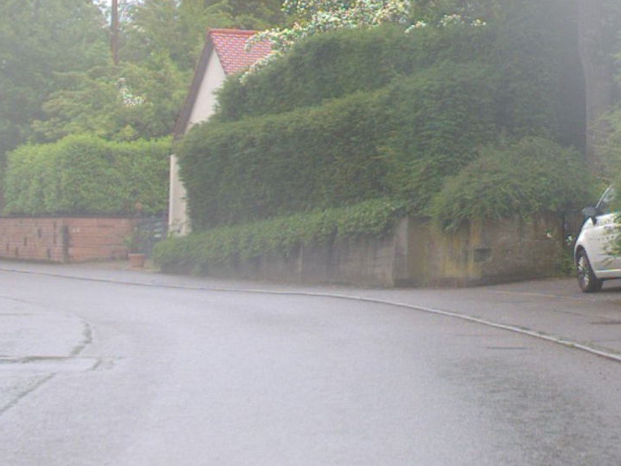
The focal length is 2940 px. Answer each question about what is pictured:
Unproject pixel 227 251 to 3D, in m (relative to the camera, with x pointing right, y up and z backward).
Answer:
(-1.74, -0.39, -62.33)

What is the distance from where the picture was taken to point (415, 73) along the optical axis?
178 ft

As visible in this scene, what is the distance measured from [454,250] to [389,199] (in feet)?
6.34

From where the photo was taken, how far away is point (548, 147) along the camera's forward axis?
152 ft

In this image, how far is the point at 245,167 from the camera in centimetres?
6242

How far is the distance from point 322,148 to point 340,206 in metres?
1.39

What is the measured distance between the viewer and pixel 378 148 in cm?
5257

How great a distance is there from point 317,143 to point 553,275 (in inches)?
448

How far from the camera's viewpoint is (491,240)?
151 ft

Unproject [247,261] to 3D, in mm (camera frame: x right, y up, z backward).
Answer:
(-1301, -578, -61040)

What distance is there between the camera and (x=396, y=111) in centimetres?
5116

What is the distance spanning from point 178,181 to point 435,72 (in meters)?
31.8

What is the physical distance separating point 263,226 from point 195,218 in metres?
16.2

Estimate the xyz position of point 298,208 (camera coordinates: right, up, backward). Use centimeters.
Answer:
(-24, 48, -5847)

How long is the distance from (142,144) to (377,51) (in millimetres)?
24151

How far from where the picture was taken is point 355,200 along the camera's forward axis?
53708mm

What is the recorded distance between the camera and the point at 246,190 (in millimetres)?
62328

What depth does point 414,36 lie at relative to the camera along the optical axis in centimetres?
5378
